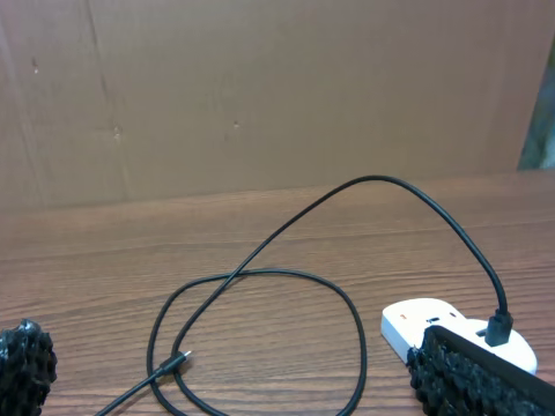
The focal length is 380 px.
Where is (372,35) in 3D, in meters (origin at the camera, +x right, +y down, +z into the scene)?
(0.137, -0.251, 0.556)

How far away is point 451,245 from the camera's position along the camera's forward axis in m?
0.47

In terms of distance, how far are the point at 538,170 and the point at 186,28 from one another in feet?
2.00

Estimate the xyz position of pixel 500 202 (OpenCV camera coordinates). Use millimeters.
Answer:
(312, -7, 561)

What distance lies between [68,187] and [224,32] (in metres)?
0.36

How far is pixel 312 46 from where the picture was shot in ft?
1.82

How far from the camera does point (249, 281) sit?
1.356 feet

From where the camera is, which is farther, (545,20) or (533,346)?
(545,20)

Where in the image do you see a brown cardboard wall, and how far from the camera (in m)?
(219,104), 0.573 m

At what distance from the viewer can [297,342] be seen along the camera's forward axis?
0.33 m

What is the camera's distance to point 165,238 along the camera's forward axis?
0.50 meters

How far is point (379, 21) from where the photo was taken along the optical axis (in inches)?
21.65

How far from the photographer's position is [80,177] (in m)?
0.59

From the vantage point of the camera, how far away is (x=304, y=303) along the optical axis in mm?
379

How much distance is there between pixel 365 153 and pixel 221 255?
31.2 centimetres

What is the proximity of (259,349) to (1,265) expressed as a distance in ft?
1.20

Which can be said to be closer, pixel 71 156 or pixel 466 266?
pixel 466 266

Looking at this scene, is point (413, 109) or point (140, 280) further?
point (413, 109)
